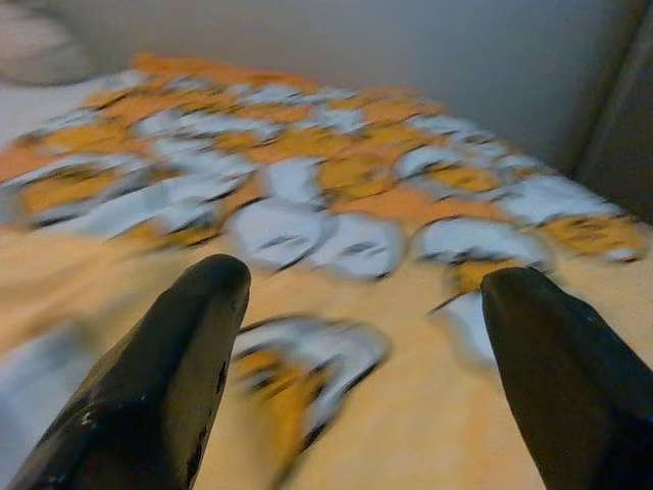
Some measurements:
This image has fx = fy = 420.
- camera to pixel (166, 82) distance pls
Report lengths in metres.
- 0.936 m from the camera.
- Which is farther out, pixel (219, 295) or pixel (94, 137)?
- Pixel (94, 137) is deeper.
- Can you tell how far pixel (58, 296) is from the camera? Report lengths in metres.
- Around 0.237 m.
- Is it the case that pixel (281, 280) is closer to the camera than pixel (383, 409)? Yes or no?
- no
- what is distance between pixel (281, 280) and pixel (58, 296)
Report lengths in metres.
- The distance is about 0.158 m.
